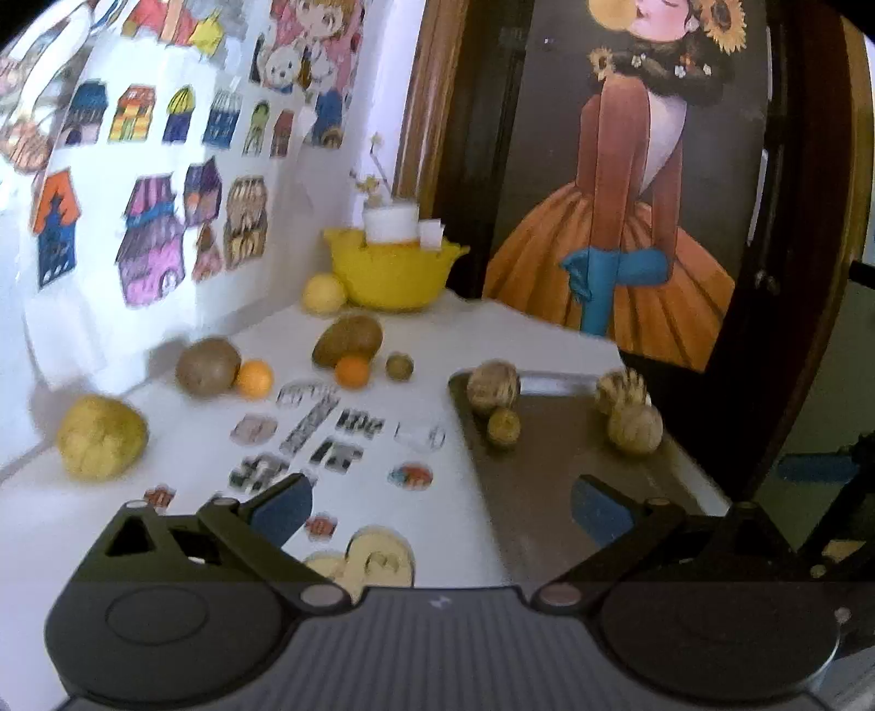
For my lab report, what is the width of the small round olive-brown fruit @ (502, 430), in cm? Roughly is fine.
3 centimetres

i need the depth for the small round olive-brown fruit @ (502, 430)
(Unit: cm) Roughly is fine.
32 centimetres

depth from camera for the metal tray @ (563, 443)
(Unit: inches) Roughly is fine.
14 inches

